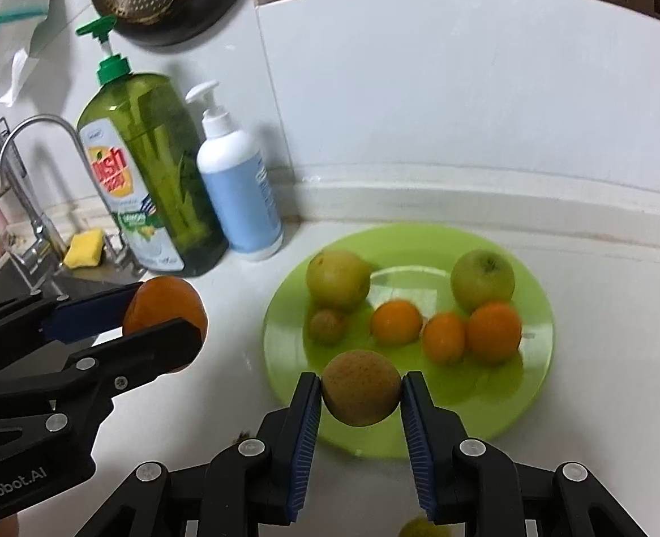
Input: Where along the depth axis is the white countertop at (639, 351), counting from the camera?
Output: 19.2 cm
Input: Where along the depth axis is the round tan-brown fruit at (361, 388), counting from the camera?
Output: 10.6 cm
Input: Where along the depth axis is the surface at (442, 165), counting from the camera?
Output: 32.7 cm
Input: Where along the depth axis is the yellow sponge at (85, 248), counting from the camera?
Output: 47.6 cm
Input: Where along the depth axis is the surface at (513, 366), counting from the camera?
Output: 20.2 cm
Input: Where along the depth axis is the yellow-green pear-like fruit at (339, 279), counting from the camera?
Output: 25.5 cm
